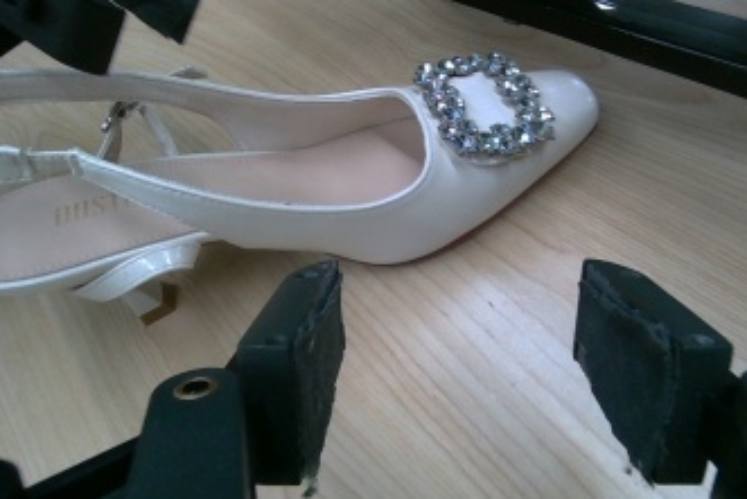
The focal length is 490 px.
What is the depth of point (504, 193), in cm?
18.9
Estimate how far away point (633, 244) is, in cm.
18.1
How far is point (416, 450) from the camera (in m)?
0.165
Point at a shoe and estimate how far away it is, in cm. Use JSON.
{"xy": [364, 174], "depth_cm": 21.1}
